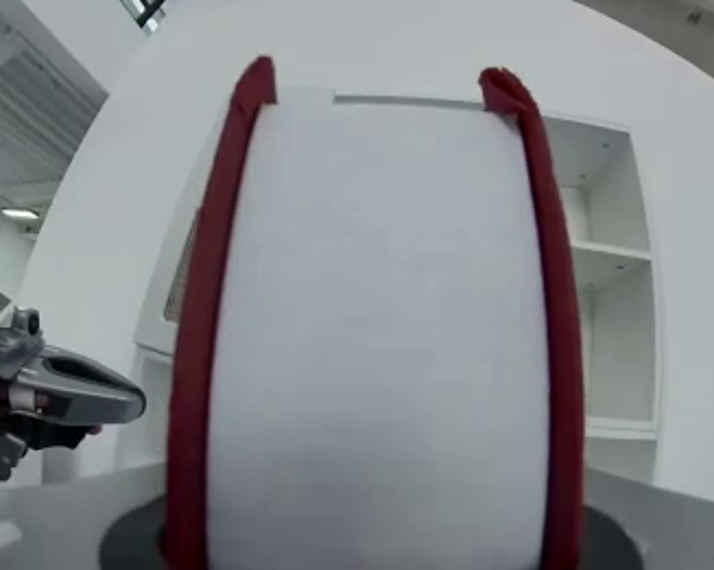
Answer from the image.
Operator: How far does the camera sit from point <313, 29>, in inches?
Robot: I'd say 44.8 in.
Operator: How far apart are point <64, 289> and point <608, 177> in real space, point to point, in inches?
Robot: It's about 67.3 in.
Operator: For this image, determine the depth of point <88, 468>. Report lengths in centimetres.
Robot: I'd say 66.1 cm.
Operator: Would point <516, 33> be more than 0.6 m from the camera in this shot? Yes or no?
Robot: Yes
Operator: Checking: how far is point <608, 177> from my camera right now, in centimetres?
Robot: It's roughly 65.5 cm from the lens.
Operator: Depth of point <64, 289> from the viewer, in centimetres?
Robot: 96.9 cm from the camera.
